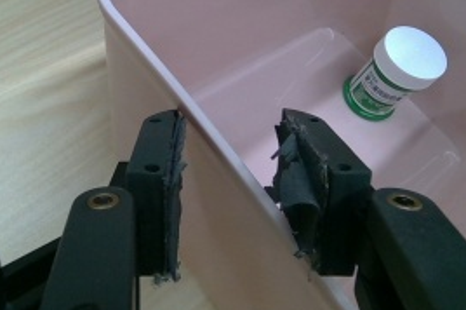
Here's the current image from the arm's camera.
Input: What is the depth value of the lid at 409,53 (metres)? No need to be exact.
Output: 0.22 metres
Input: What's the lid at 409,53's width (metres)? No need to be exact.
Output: 0.04 metres
